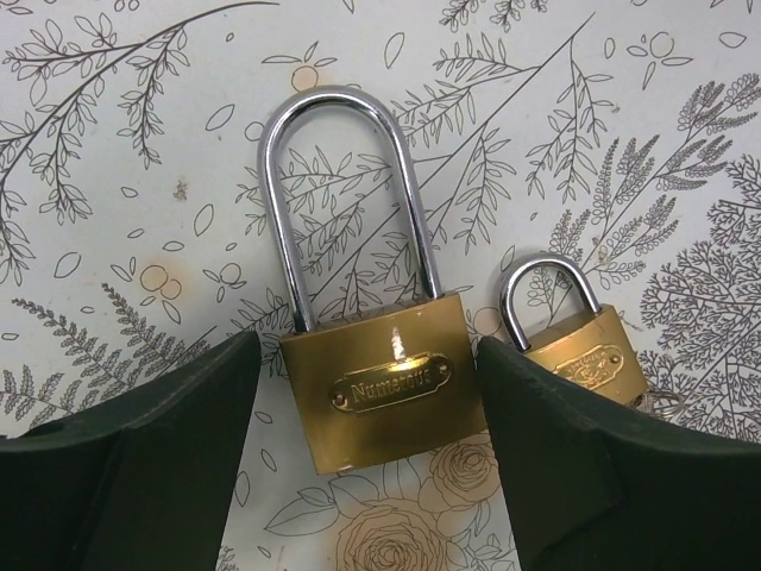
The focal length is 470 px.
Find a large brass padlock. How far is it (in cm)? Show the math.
Pixel: (383, 393)
Opposite edges: (312, 89), (404, 457)
Span in pixels = sqrt((404 - 312)**2 + (457 - 89)**2) = 379 px
Physical span ~ 11.5 cm
Depth = focal length * physical span / span in pixels = 470 * 11.5 / 379 = 14.3 cm
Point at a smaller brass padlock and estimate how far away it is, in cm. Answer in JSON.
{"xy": [579, 351], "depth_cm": 14.7}
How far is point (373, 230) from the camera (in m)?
0.15
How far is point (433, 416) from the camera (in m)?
0.14
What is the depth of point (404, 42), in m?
0.14
